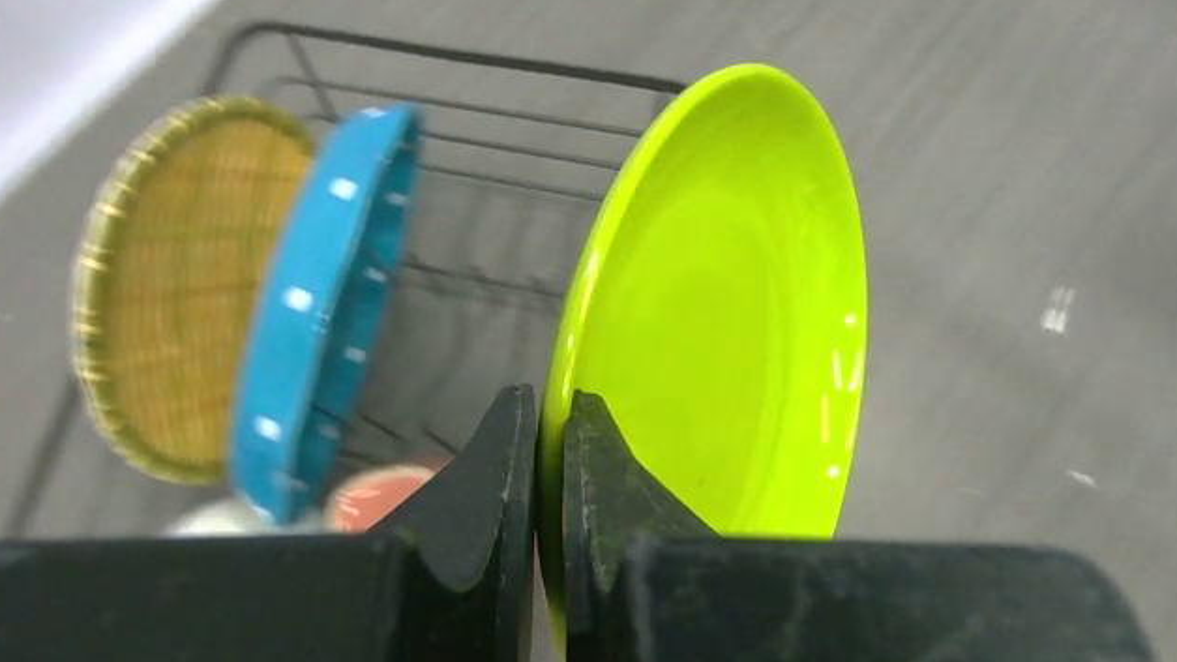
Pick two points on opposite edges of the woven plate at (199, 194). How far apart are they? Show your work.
True size ≈ 15.3 cm
Opposite edges: (125, 456), (226, 99)
Size in the image = sqrt((226 - 125)^2 + (456 - 99)^2) = 371 px
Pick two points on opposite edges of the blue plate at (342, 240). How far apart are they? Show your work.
True size ≈ 15.8 cm
Opposite edges: (260, 510), (380, 109)
Size in the image = sqrt((380 - 260)^2 + (510 - 109)^2) = 419 px
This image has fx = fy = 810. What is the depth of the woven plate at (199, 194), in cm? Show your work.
Distance = focal length * true size / size in the image = 810 * 15.3 / 371 = 33.4 cm
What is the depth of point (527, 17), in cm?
52.9
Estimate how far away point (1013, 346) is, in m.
0.430
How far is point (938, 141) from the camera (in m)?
0.473
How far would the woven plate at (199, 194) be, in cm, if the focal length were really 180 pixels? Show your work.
Distance = focal length * true size / size in the image = 180 * 15.3 / 371 = 7.4 cm
